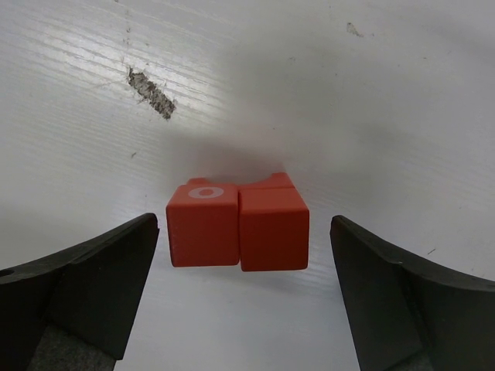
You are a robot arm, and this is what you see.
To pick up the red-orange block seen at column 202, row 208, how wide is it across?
3.0 cm

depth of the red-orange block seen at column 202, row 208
12.8 cm

